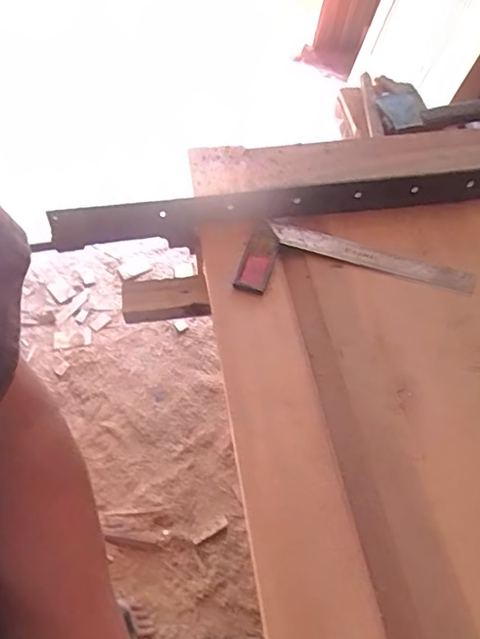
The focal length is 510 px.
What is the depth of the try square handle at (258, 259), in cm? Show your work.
Edge pixels: (269, 225), (246, 291)
Physical size: about 9.3 cm
Apparent size = sqrt((269 - 246)^2 + (291 - 225)^2) = 70 px
Depth = focal length * physical size / apparent size = 510 * 9.3 / 70 = 67.8 cm
